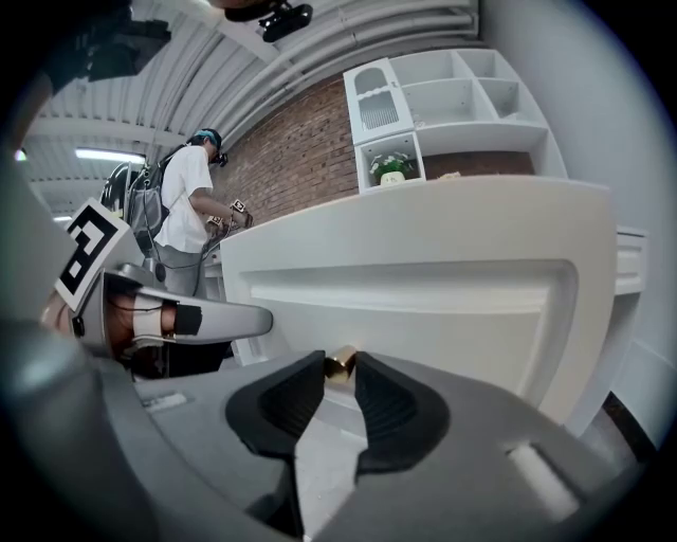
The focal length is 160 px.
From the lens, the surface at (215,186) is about 202.0 cm away.
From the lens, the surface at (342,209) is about 10.0 cm away.
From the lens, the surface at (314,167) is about 114.7 cm away.
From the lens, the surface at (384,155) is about 71.6 cm away.
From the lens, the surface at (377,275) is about 10.0 cm away.
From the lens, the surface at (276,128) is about 130.5 cm away.
